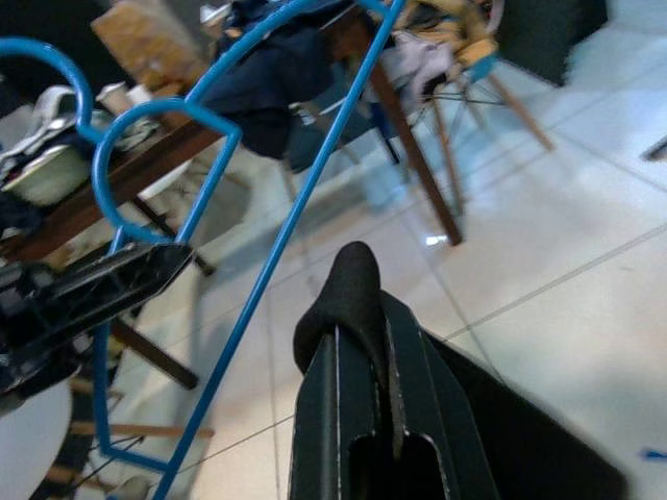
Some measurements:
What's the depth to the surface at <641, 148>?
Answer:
Around 989 millimeters.
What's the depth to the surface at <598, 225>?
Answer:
Around 913 millimeters.
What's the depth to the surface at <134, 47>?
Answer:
Around 976 millimeters.
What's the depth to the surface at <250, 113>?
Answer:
Around 848 millimeters.
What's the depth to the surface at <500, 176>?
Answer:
Around 1221 millimeters.
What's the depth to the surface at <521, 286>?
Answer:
Around 918 millimeters.
